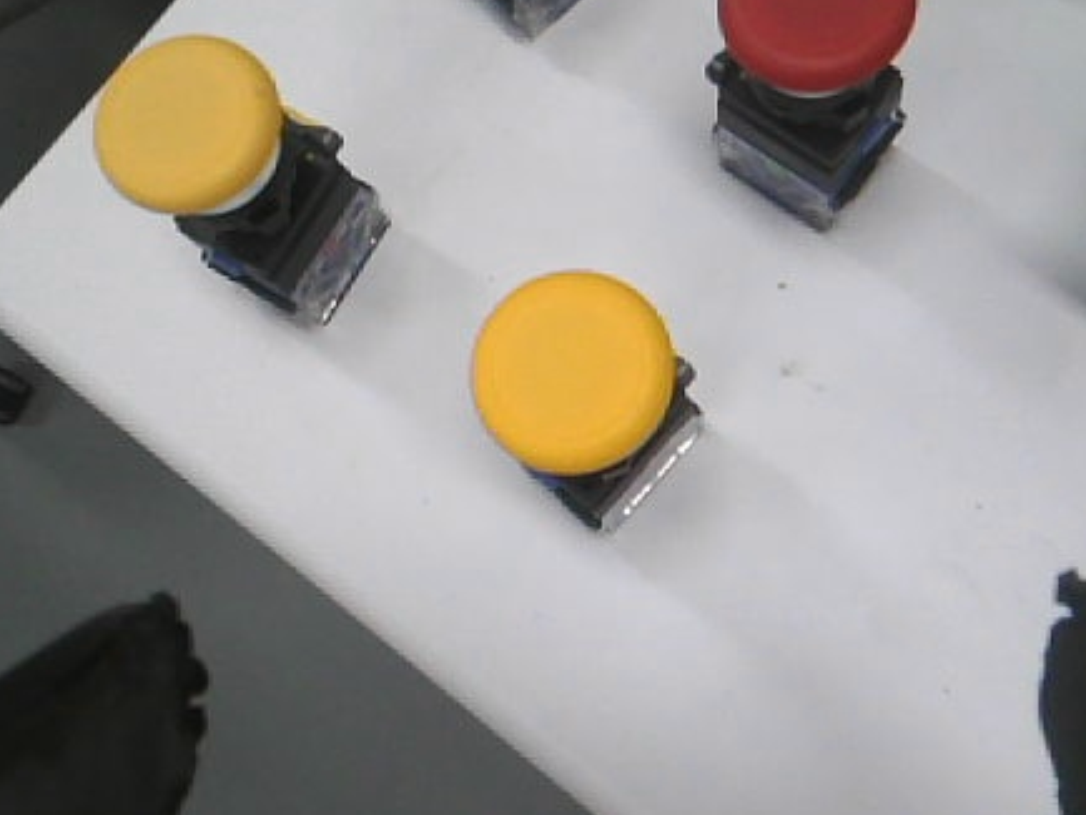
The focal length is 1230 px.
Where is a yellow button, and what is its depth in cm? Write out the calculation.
Position in the image: (575, 372)
Opposite edges: (479, 412), (666, 332)
Size in the image = sqrt((666 - 479)^2 + (412 - 332)^2) = 203 px
Actual size: about 3.7 cm
Depth = focal length * actual size / size in the image = 1230 * 3.7 / 203 = 22.4 cm
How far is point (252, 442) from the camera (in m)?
0.306
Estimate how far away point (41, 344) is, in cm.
32.3
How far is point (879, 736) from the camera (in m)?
0.273
